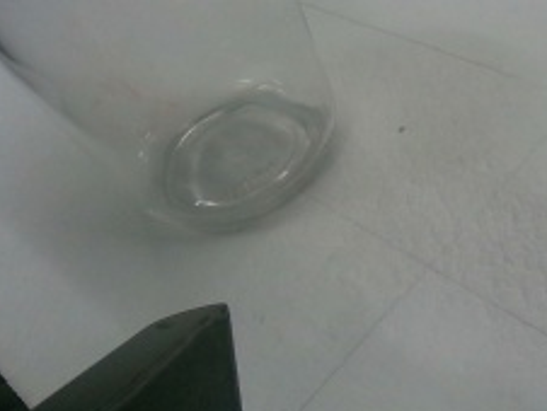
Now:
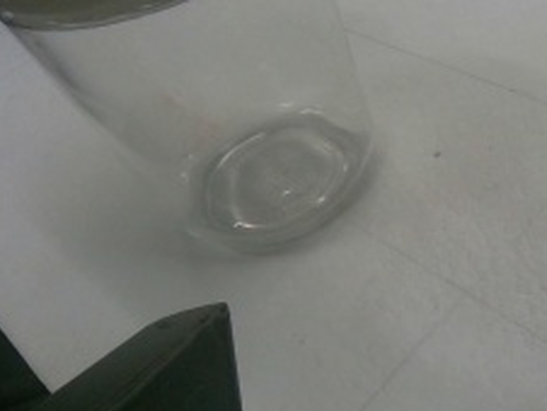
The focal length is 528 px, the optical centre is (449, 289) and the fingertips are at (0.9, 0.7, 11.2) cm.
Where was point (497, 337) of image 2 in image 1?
[459, 309]
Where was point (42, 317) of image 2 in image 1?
out of view
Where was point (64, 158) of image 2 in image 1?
[18, 140]
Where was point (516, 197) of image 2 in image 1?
[481, 169]
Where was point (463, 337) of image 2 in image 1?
[425, 310]
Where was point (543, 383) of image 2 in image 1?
[505, 354]
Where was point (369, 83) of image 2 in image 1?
[330, 58]
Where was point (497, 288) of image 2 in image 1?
[460, 261]
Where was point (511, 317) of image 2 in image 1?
[474, 290]
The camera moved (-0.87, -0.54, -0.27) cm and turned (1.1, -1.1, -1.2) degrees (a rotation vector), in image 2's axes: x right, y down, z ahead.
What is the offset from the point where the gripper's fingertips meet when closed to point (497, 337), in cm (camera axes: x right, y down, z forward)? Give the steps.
Same point in image 1: (459, 309)
Lens distortion: small
Without the rotation = (459, 309) rotated by (-1.1, 1.1, 1.2) degrees = (469, 319)
Disparity in x = 469 - 497 = -28 px
Pixels from centre = 469 - 449 = 20 px
Depth = (focal length · move right - pixels from centre · move ahead) / disparity = (528 · (-0.87) - 20 · (-0.27)) / (-28) = (-459.36 - (-5.4)) / (-28) = -453.96 / (-28) = 16.2 cm
Right of the camera = (x - centre x) · depth / focal length = (497 - 449) · 16.2 / 528 = 1.5 cm
Down from the camera = (y - centre y) · depth / focal length = (337 - 289) · 16.2 / 528 = 1.5 cm
Offset = (right, down, depth) - fingertips = (1.5, 1.5, 16.2) - (0.9, 0.7, 11.2) = (0.6, 0.8, 5.0) cm
If I closed now, would that point be between the fingertips? no
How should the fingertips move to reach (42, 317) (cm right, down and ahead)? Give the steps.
Same point in image 1: out of view, so can't triangulate
Depth by eye ≈ 19.2 cm
Right of the camera ≈ -15.0 cm
Down from the camera ≈ 1.0 cm
Offset = (right, down, depth) - fingertips = (-15.0, 1.0, 19.2) - (0.9, 0.7, 11.2) = (-15.9, 0.3, 8.0) cm
If I closed now, would that point be between the fingertips? no
